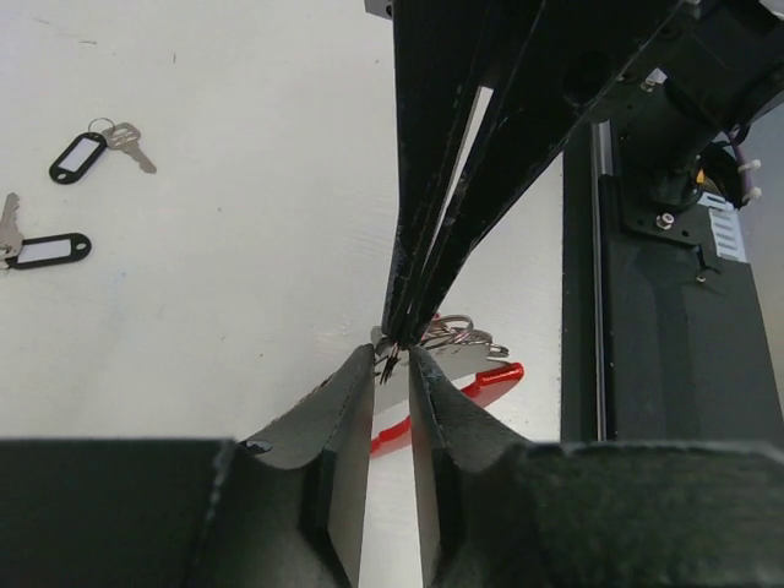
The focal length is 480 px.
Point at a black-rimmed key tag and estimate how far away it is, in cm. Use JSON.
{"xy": [88, 146], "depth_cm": 34.2}
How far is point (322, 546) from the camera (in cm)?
6.2
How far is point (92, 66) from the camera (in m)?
0.379
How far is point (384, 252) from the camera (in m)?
0.350
